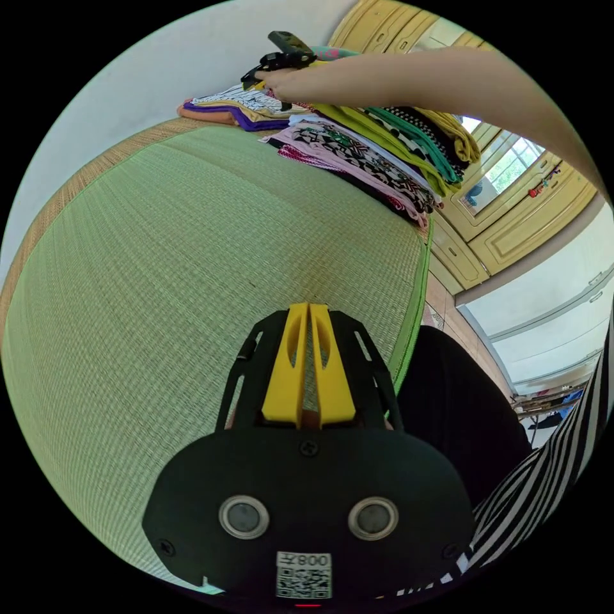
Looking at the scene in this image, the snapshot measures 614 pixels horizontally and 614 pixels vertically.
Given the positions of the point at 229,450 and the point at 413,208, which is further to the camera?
the point at 413,208

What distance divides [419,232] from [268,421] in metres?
0.601

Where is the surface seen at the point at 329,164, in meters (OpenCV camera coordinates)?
(0.059, -0.432, 0.420)

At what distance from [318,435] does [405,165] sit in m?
0.587

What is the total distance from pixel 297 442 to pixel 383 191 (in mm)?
584

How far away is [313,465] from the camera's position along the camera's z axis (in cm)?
4.2

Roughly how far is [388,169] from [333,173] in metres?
0.160

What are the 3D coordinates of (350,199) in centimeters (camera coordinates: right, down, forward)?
(10.2, -27.9, 39.0)

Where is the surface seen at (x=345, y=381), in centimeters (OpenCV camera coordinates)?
(1.6, 3.0, 7.3)

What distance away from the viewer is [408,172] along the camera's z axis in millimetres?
358

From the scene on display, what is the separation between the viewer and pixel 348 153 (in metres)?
0.386

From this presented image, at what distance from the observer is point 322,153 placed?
40.2 cm

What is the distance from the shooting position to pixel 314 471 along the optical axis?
1.60 inches

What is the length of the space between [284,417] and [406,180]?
58.8 centimetres

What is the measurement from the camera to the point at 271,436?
0.050 meters

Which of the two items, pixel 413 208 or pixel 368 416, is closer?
pixel 368 416

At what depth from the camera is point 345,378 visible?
0.244 feet

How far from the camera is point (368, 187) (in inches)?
17.03

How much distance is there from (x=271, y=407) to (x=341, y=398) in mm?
28

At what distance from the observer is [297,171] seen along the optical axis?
374mm
